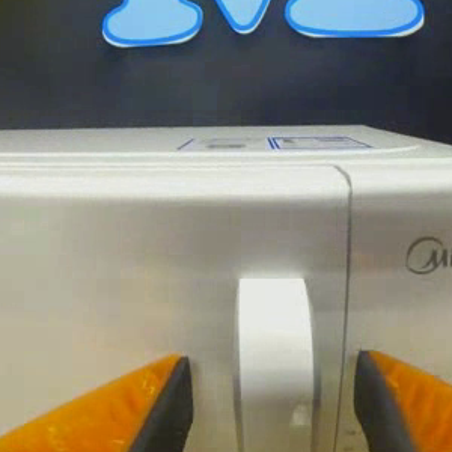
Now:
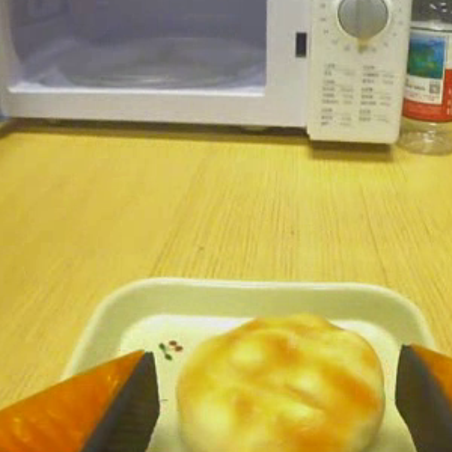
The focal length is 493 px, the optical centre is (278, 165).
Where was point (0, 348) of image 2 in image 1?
out of view
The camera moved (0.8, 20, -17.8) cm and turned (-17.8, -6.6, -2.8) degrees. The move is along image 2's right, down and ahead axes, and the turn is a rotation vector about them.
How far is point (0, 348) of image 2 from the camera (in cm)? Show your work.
Match in image 1: out of view, so can't triangulate
Estimated depth ≈ 19.8 cm
